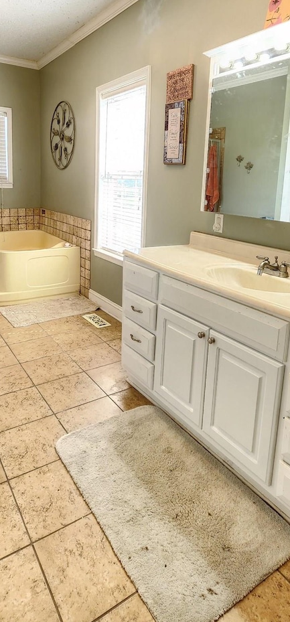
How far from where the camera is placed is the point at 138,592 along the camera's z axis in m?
1.34

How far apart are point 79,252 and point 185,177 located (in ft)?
6.19

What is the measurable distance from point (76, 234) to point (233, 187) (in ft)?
7.62

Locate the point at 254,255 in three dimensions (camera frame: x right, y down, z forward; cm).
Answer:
(58, -31, 198)

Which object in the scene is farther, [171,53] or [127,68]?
[127,68]

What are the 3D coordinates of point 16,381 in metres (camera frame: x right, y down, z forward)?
(-0.82, 0.43, 2.45)

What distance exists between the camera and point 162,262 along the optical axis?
6.27 ft

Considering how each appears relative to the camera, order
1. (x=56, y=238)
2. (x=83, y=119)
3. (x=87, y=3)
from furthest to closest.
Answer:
1. (x=56, y=238)
2. (x=83, y=119)
3. (x=87, y=3)

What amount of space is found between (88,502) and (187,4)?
277 centimetres

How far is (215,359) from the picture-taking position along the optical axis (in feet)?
5.39

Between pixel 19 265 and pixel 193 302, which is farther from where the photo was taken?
pixel 19 265

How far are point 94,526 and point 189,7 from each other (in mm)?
2797

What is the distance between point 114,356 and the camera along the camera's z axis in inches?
111

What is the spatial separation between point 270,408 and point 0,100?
460 centimetres

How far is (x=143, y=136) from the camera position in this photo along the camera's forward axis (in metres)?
2.73

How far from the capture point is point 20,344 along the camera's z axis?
117 inches

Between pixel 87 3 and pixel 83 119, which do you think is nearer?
pixel 87 3

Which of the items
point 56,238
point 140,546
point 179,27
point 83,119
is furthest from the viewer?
point 56,238

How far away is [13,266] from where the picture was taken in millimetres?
3687

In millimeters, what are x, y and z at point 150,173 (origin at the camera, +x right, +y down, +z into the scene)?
(40, -1039, 2679)

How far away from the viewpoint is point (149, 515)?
5.20 feet

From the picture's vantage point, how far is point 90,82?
326 centimetres

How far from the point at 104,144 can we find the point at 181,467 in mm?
2727
